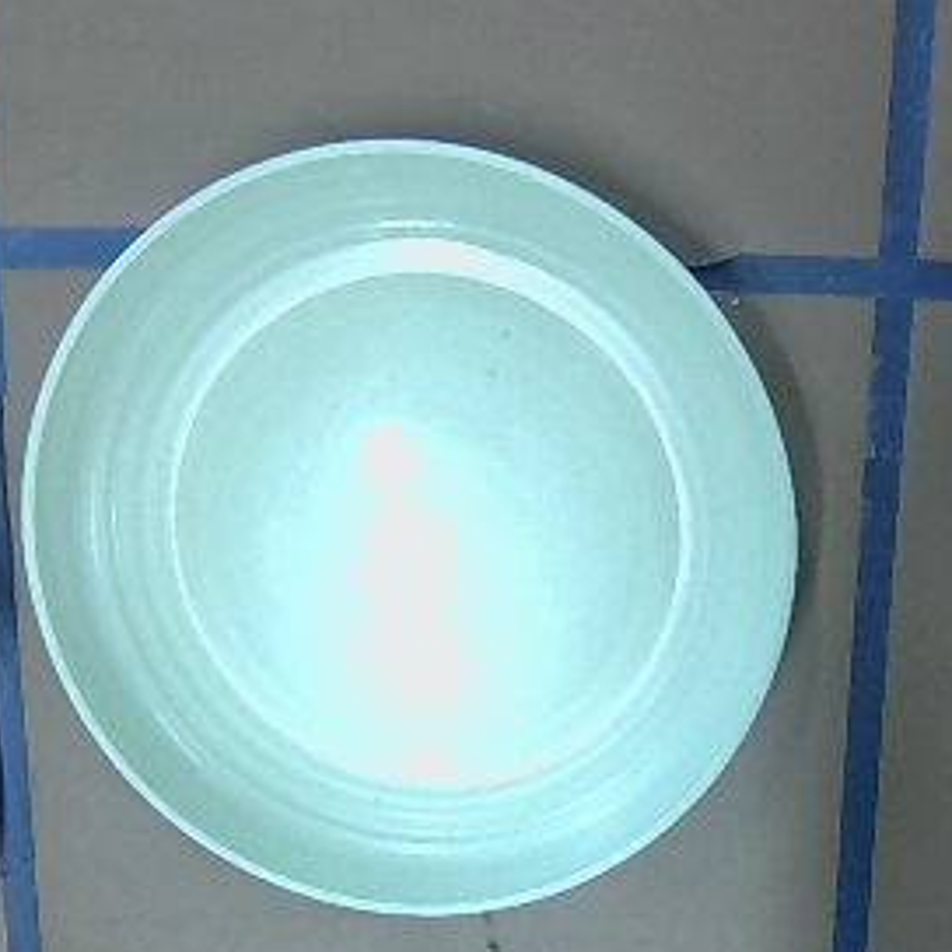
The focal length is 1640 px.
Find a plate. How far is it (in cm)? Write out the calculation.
Location: (414, 523)
Opposite edges: (127, 246), (687, 806)
Size in the image = √((687 − 127)² + (806 − 246)²) = 792 px
Actual size ≈ 19.7 cm
Distance = focal length × actual size / size in the image = 1640 × 19.7 / 792 = 40.8 cm
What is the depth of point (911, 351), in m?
0.42
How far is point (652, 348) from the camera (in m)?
0.41
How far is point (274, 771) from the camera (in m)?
0.45
